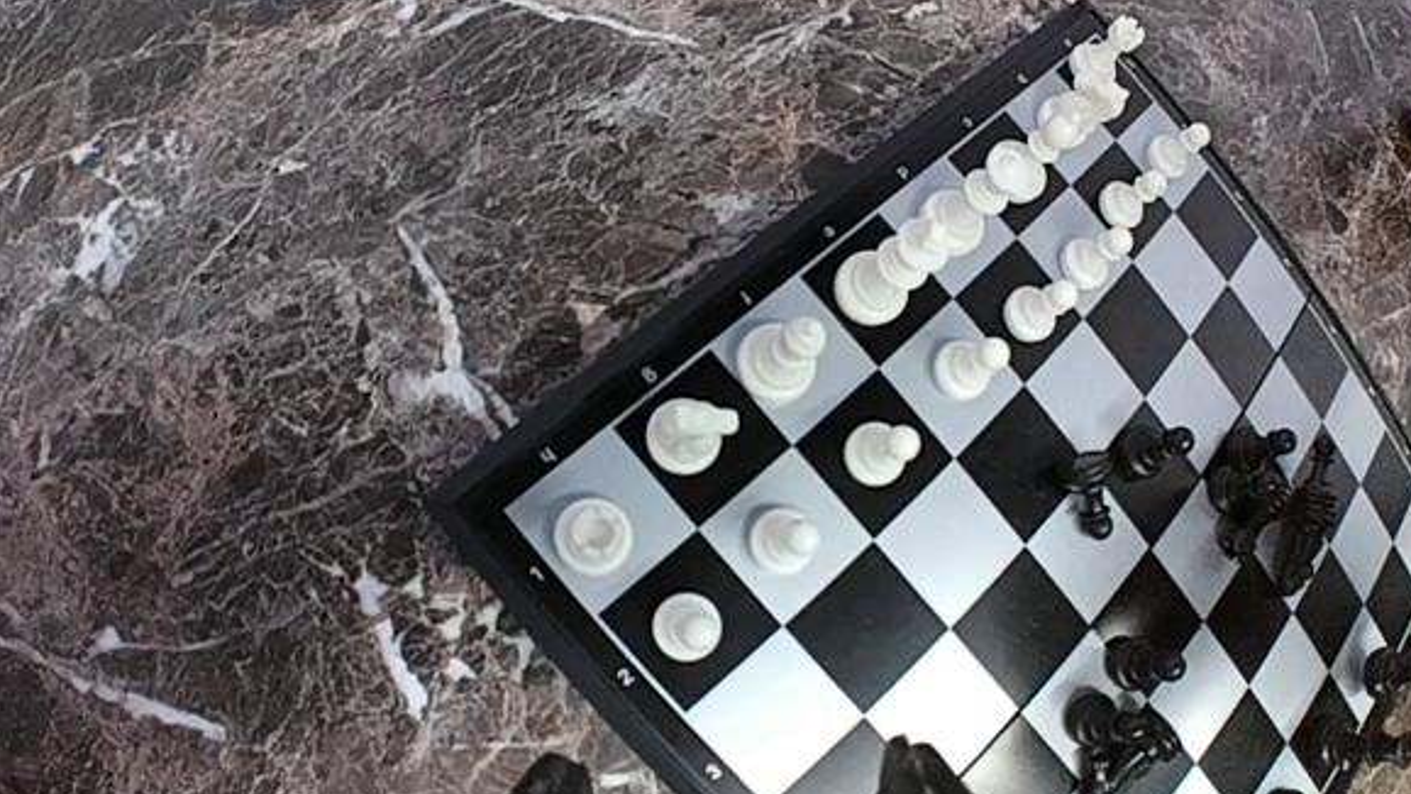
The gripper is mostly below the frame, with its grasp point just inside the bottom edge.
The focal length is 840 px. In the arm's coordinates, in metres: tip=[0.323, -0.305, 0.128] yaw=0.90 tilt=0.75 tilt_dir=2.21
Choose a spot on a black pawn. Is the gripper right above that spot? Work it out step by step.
Black pawn: at (1138, 668)
Where the gripper would land: (640, 697)
Gap right in the image ≈ 0.136 m
Gap up in the image ≈ -0.004 m
Image right, in the arm's axes = (cos(yaw), sin(yaw)) = (cos(0.90), sin(0.90)) = (0.622, 0.783)
Image up, in the arm's axes = (-sin(yaw), cos(yaw)) = (-0.783, 0.622)
Move = gap right * image right + gap up * image up = 0.136 * (0.622, 0.783) + (-0.004) * (-0.783, 0.622) = (0.088, 0.104) m
New position = tip + move = (0.323, -0.305) + (0.088, 0.104) = (0.411, -0.201) m
Distance to move = sqrt(0.088^2 + 0.104^2) = 0.136 m
Lined up (within 0.02 m)? 0.136 >= 0.02, so no
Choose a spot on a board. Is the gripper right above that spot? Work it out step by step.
Board: at (953, 609)
Where the gripper would land: (640, 697)
Gap right in the image ≈ 0.080 m
Gap up in the image ≈ 0.018 m
Image right, in the arm's axes = (cos(yaw), sin(yaw)) = (cos(0.90), sin(0.90)) = (0.622, 0.783)
Image up, in the arm's axes = (-sin(yaw), cos(yaw)) = (-0.783, 0.622)
Move = gap right * image right + gap up * image up = 0.080 * (0.622, 0.783) + 0.018 * (-0.783, 0.622) = (0.036, 0.074) m
New position = tip + move = (0.323, -0.305) + (0.036, 0.074) = (0.359, -0.231) m
Distance to move = sqrt(0.036^2 + 0.074^2) = 0.082 m
Lined up (within 0.02 m)? 0.082 >= 0.02, so no
